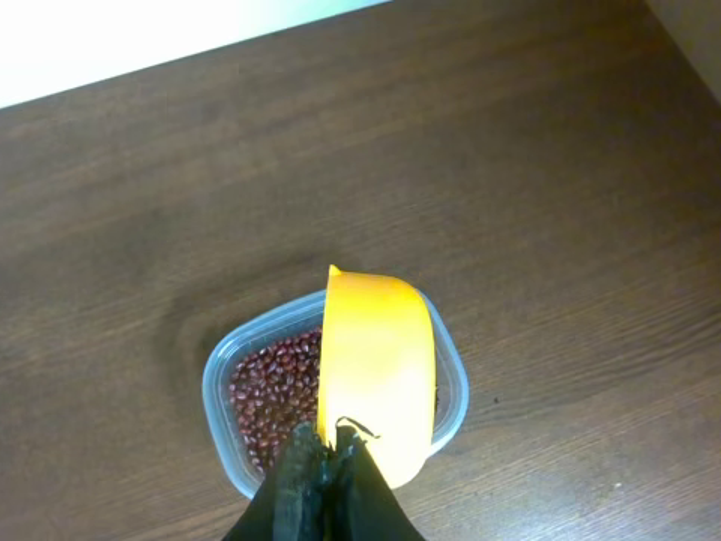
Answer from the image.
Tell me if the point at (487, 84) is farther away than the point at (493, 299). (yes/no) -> Yes.
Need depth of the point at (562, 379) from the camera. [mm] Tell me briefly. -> Approximately 395 millimetres.
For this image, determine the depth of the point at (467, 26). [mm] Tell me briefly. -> About 509 millimetres.
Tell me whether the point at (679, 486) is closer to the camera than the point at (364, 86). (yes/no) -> Yes.
